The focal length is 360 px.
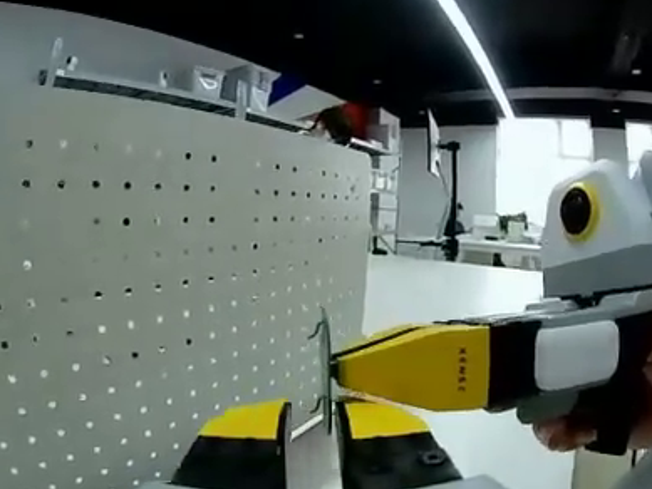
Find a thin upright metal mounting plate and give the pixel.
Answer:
(326, 359)

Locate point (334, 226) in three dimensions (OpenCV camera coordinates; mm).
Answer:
(10, -22, 437)

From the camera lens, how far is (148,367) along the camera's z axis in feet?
0.810

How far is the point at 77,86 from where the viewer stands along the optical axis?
5.498ft

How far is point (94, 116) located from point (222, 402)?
0.277 metres

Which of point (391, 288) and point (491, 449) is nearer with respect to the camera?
point (491, 449)

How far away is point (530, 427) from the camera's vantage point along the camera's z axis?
0.403 metres

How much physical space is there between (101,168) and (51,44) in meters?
2.741

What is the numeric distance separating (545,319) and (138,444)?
0.306m

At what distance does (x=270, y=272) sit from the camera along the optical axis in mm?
354

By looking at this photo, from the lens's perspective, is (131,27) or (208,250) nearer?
(208,250)

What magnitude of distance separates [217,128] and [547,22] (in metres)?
3.825

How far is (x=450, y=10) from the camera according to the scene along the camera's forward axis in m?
2.143

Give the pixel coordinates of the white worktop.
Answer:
(471, 310)

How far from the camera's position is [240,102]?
244.6 cm

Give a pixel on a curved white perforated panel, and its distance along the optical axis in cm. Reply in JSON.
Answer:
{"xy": [69, 329], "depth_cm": 19.2}

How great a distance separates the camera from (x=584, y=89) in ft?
12.163

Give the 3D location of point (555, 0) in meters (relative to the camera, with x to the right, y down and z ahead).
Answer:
(2.110, -2.156, 2.110)

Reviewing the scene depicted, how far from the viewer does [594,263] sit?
5.12 inches

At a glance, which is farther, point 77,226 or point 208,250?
point 208,250
